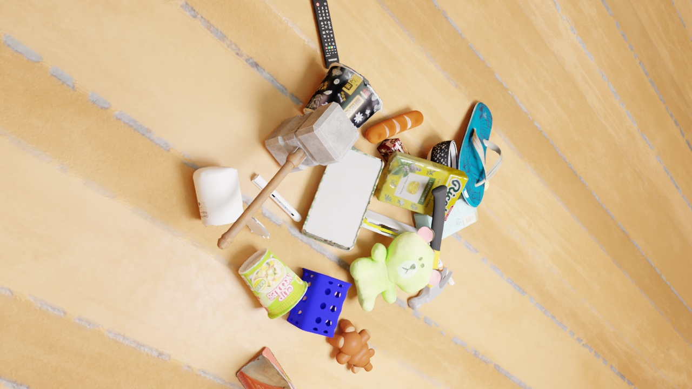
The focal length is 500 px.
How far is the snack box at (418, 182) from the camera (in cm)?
111.1
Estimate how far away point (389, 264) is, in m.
1.03
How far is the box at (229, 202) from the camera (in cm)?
90.4
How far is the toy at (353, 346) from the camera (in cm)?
109.1
